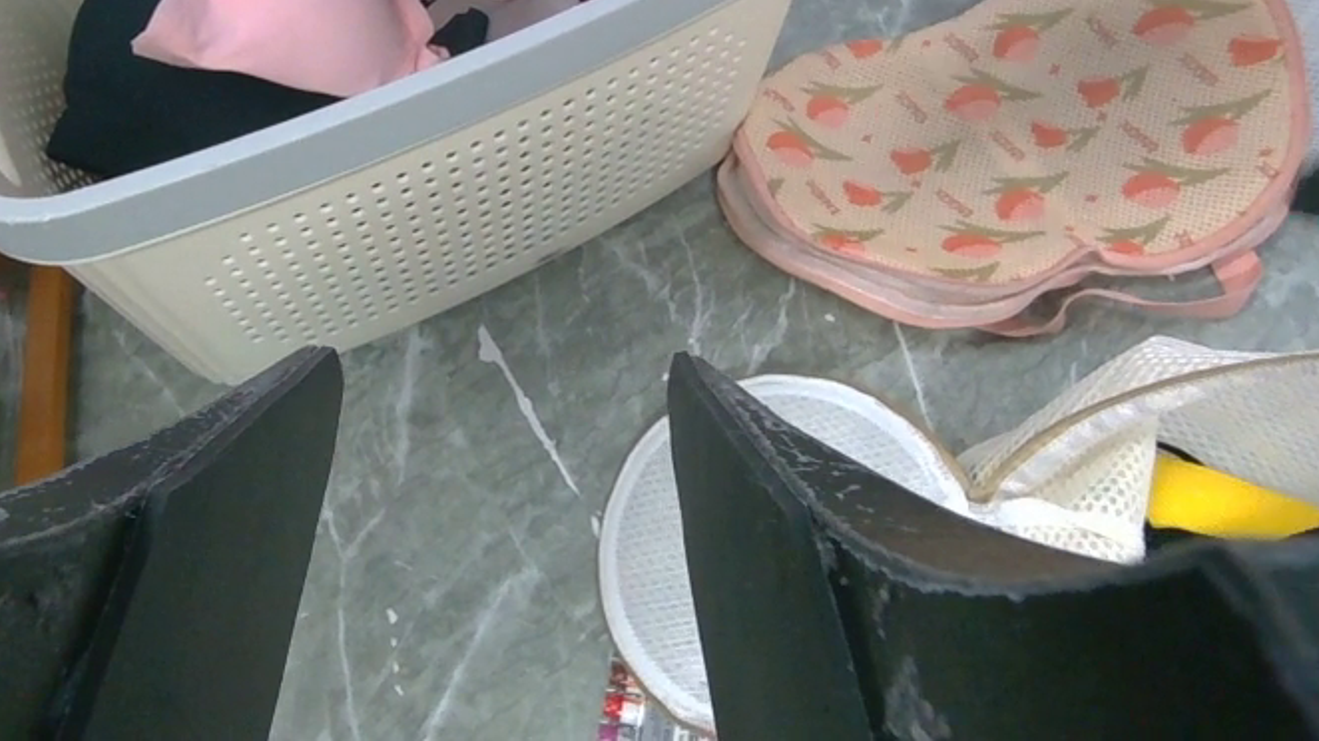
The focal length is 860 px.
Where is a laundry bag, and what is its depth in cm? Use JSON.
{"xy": [1013, 152], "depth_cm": 47.0}
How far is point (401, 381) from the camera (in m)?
0.440
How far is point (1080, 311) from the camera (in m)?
0.449
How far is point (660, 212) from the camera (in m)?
0.484
